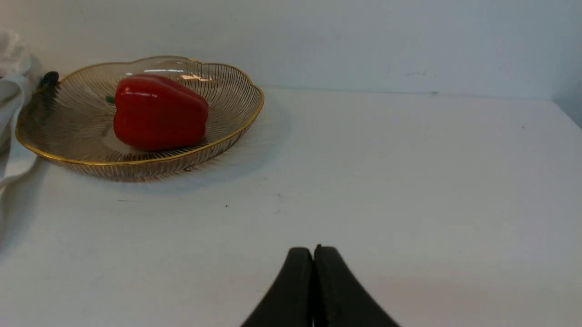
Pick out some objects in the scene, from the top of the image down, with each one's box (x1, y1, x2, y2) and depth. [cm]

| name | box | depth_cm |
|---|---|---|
| white cloth | [0, 29, 38, 188] | 41.0 |
| gold-rimmed glass bowl | [15, 56, 264, 178] | 45.4 |
| red bell pepper | [107, 74, 208, 151] | 39.0 |

